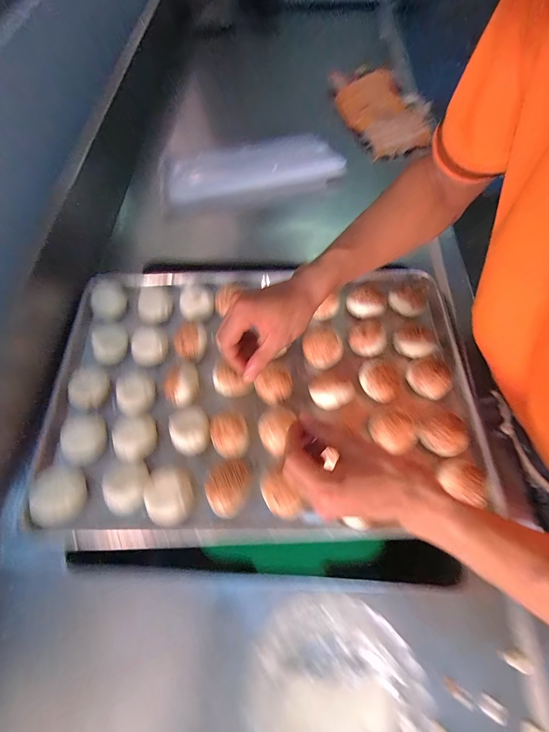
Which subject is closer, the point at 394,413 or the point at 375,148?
the point at 394,413

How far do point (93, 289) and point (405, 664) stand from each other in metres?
0.66

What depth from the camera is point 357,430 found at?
44.1 cm

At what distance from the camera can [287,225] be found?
0.78 meters

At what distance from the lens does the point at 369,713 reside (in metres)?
0.33

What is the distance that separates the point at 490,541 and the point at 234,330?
278 mm

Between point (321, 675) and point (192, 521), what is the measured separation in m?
0.21

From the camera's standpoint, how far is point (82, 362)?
47.3 cm

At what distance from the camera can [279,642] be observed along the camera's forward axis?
344 mm

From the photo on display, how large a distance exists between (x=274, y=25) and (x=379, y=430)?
58.56 inches

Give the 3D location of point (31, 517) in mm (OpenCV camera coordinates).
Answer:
(-299, 186, 387)

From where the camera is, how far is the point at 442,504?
256mm

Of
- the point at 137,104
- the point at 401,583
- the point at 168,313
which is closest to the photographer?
the point at 401,583

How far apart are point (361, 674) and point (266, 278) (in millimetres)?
535

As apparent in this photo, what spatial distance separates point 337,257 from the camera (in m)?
0.34

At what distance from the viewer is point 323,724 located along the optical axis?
321 millimetres

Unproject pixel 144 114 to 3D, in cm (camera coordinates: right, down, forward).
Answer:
(-30.6, -59.1, 74.0)

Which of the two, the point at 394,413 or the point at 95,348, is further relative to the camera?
the point at 95,348

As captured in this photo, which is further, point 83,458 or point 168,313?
point 168,313

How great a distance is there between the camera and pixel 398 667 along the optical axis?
337mm

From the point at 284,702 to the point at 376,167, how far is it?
953 millimetres

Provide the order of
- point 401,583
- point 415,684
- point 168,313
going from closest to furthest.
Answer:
point 415,684 < point 401,583 < point 168,313

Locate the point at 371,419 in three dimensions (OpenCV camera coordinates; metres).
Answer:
(0.138, 0.076, 0.447)
